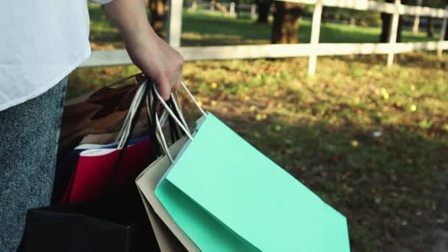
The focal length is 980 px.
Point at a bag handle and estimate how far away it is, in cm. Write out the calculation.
Location: (175, 119)
Edges: (168, 158), (183, 82)
Size in pixels = sqrt((183 - 168)^2 + (158 - 82)^2) = 77 px
Real size: about 13.3 cm
Distance from the camera = focal length * real size / size in pixels = 980 * 13.3 / 77 = 169.3 cm
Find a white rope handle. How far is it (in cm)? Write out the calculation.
Location: (130, 116)
Edges: (118, 147), (145, 80)
Size in pixels = sqrt((145 - 118)^2 + (147 - 80)^2) = 72 px
Real size: about 12.7 cm
Distance from the camera = focal length * real size / size in pixels = 980 * 12.7 / 72 = 172.9 cm
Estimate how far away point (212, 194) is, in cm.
162.6
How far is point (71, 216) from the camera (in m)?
1.57
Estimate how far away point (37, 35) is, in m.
1.47
